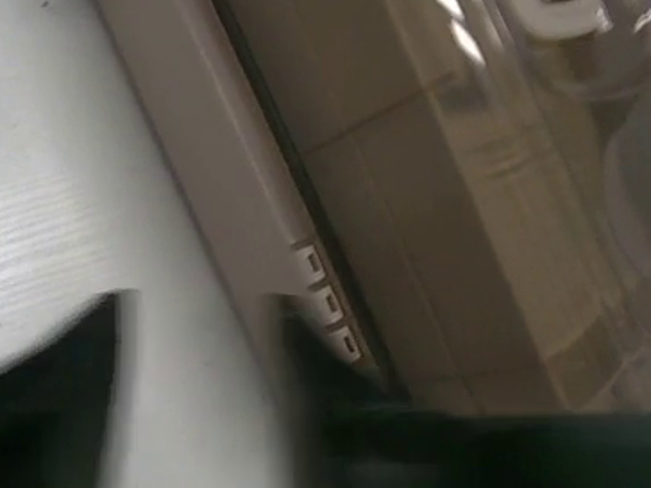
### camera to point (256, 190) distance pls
311mm

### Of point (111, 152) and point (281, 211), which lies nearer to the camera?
Point (281, 211)

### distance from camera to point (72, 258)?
356mm

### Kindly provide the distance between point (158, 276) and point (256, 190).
105mm

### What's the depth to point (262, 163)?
304mm

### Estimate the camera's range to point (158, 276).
384mm

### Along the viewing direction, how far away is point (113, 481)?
346mm

